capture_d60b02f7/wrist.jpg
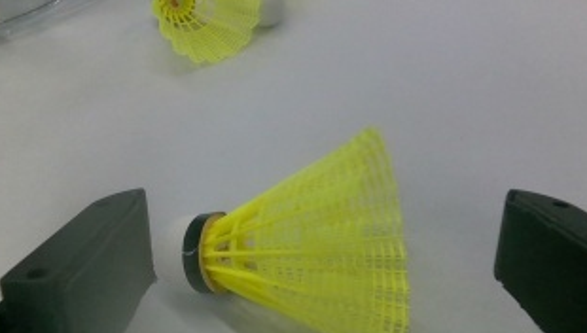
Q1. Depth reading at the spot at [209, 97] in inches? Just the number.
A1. 8.7

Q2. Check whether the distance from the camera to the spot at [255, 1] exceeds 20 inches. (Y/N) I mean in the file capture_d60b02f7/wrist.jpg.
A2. N

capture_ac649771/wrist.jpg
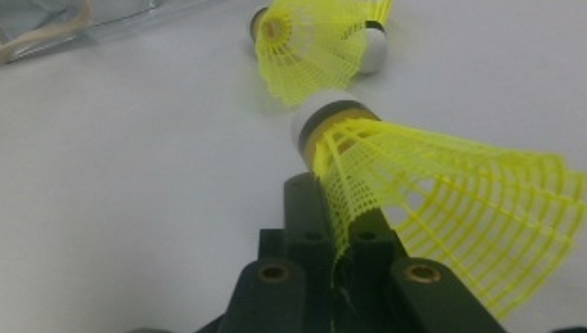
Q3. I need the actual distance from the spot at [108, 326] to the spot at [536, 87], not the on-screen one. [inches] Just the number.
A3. 10.0

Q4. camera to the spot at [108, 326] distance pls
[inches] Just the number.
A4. 5.8

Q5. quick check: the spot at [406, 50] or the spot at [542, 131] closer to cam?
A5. spot at [542, 131]

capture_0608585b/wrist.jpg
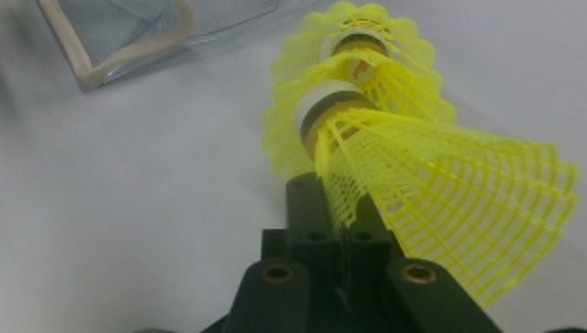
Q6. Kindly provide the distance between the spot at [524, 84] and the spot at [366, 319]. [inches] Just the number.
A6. 6.8

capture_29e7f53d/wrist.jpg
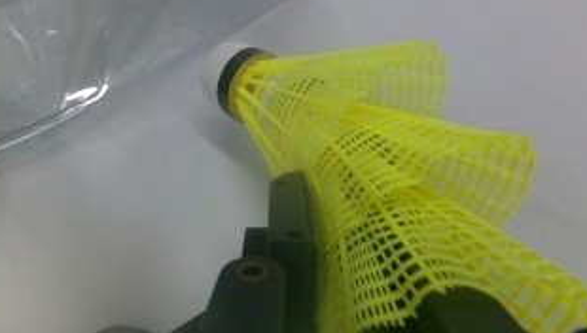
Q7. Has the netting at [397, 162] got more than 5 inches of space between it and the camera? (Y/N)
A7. N

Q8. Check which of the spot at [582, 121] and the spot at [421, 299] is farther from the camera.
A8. spot at [582, 121]

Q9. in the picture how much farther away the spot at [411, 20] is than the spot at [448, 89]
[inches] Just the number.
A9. 1.3

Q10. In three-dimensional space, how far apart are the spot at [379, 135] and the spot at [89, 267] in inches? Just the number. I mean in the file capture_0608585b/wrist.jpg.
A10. 4.9

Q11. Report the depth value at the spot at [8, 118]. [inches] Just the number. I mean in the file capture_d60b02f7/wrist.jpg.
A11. 8.7

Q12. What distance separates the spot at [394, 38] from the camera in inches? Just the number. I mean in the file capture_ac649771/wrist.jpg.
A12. 11.2

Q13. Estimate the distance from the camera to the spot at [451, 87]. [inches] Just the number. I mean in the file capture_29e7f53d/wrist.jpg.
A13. 7.1

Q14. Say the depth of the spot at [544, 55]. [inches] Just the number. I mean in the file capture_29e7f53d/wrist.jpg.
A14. 7.6

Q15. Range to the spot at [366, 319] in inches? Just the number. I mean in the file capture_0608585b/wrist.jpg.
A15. 2.9

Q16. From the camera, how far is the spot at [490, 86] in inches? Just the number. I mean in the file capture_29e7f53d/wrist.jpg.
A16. 7.1

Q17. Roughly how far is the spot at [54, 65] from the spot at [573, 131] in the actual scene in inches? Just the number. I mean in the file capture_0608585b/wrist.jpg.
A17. 10.9

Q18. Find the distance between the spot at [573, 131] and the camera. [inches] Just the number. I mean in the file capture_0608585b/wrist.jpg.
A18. 7.1

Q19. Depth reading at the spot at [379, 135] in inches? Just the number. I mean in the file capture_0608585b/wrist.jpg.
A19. 3.8

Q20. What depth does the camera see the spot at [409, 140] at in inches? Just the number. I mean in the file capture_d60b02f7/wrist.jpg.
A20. 7.4

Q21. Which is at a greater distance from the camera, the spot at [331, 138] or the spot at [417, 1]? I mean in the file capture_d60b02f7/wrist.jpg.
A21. spot at [417, 1]

